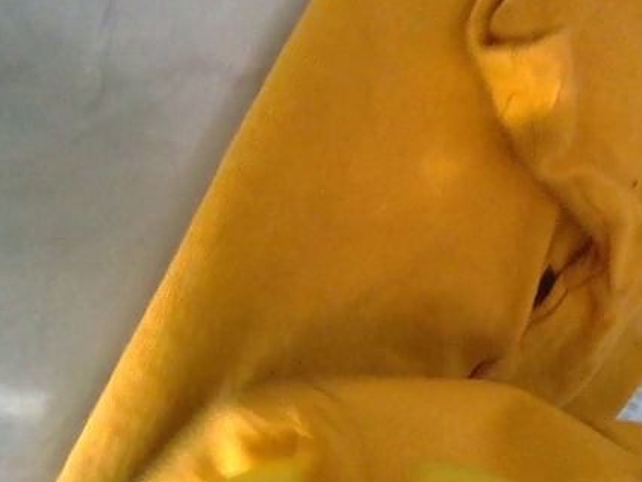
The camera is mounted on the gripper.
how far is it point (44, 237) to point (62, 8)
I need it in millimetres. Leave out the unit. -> 34
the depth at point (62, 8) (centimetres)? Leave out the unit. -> 8.1
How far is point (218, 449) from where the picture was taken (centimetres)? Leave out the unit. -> 10.4
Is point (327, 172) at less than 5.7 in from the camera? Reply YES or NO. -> YES.
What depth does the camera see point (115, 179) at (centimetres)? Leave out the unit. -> 9.5
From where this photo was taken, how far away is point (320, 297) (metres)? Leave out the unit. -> 0.121
